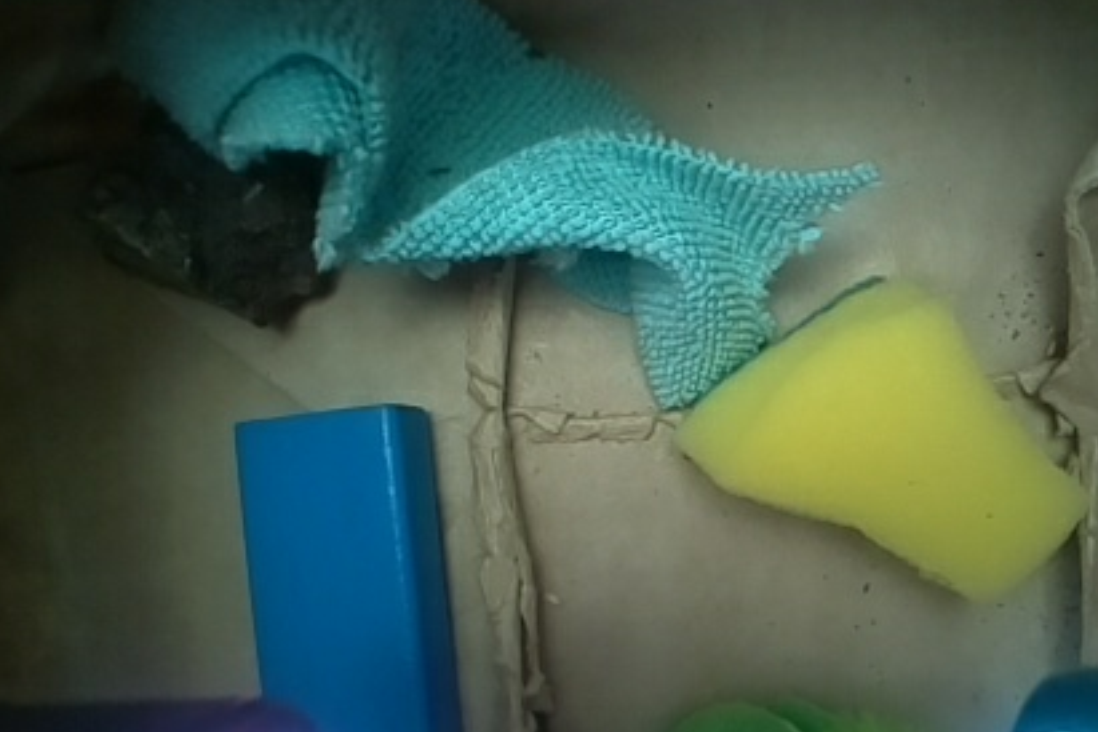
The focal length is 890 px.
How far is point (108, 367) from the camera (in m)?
0.173
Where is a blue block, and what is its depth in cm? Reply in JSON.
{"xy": [340, 500], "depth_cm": 15.9}
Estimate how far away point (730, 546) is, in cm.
17.8
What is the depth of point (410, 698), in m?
0.157
